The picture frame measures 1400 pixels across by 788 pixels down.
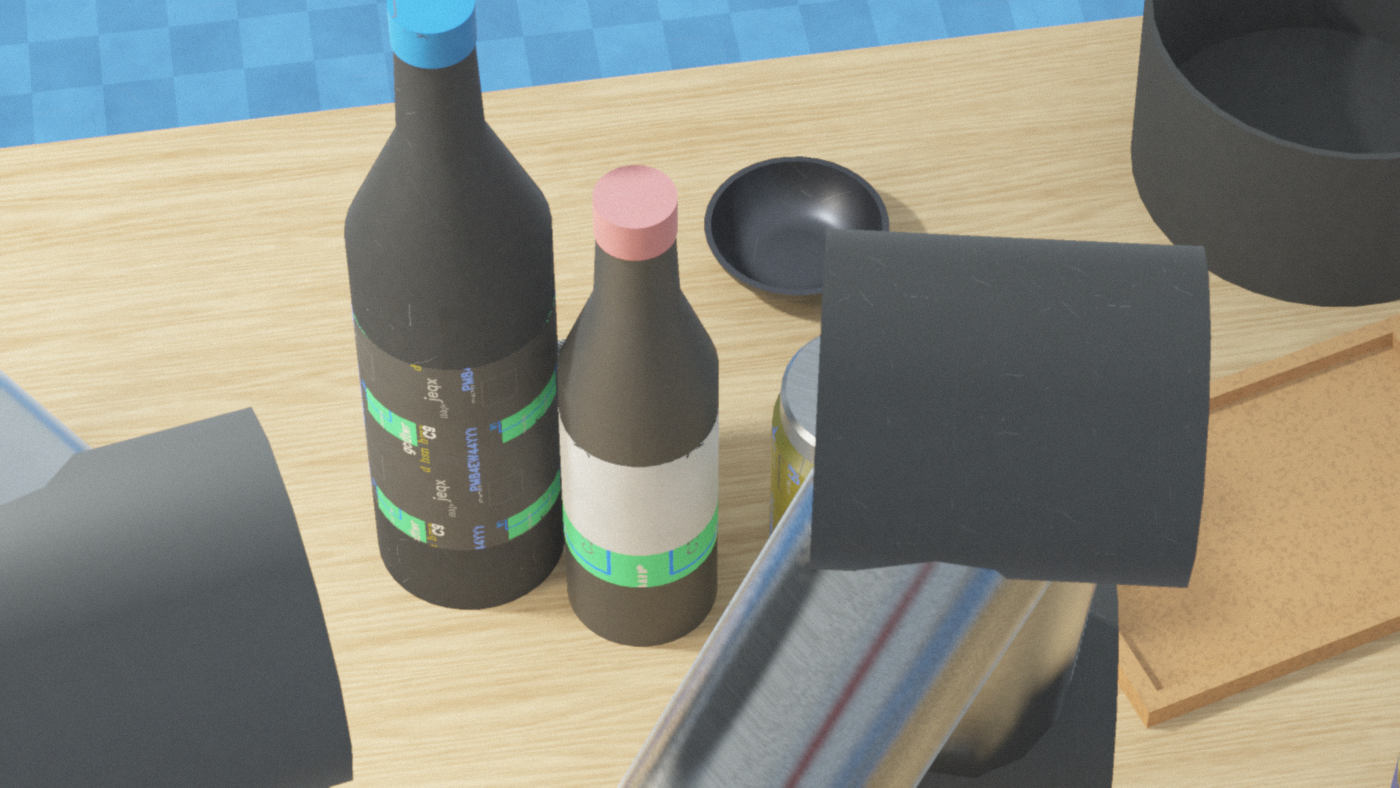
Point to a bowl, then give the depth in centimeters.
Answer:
(787, 223), 160.3 centimeters

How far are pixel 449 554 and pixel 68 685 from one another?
0.51m

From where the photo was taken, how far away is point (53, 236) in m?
1.60

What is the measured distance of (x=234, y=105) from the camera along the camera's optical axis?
269.1cm

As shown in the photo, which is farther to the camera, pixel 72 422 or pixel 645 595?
pixel 72 422

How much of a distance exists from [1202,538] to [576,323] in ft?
0.96

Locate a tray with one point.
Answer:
(1280,530)

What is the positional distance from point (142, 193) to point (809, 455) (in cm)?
37.5

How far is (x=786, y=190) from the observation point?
1603 millimetres

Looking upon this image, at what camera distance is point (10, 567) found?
0.95 m

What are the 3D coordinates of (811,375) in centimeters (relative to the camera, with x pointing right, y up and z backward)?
(4.2, 0.7, -141.1)

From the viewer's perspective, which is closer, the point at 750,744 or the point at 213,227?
the point at 750,744

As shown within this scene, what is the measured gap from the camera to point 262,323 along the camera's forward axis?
1.57 meters

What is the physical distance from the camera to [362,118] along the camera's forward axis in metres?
1.65

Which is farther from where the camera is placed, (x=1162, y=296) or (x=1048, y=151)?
(x=1048, y=151)

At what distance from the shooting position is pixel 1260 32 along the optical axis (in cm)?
167.5

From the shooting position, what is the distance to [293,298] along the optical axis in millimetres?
1581

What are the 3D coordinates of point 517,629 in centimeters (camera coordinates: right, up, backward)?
(-7.2, -9.3, -147.3)

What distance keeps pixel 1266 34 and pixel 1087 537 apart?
77.4 centimetres
